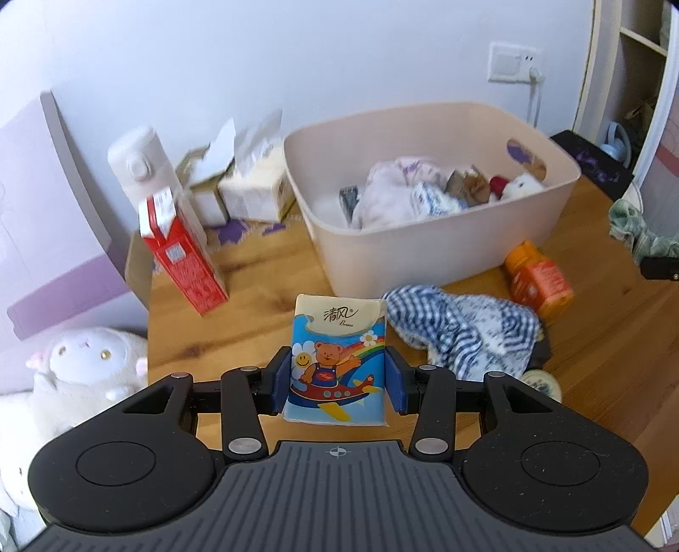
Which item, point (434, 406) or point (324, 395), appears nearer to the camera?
point (434, 406)

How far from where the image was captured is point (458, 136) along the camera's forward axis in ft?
1.300

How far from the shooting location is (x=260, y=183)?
1.182 feet

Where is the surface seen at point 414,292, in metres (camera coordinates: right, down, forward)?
(0.056, 0.005, 0.242)

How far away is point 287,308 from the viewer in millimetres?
324

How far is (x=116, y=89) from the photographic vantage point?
306 millimetres

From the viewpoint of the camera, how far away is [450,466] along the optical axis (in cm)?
5.4

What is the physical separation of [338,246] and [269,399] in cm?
14.8

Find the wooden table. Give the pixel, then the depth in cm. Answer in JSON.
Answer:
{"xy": [263, 276], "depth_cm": 35.4}

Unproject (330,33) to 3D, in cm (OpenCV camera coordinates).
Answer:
(-1.9, -42.5, 40.5)

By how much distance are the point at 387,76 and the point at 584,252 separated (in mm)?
468

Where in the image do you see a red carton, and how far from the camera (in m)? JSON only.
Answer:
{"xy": [183, 254], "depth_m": 0.258}

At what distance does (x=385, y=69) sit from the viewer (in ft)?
1.626

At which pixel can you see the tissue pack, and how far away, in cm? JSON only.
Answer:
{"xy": [338, 361], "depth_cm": 13.2}

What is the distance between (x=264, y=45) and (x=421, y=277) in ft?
1.411

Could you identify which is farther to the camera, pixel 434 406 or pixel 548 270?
pixel 548 270

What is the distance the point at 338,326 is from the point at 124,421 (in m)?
0.096

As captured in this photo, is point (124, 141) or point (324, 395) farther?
point (124, 141)

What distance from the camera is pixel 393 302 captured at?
0.241m

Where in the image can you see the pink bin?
[429,237]

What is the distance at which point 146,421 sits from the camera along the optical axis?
0.062 m
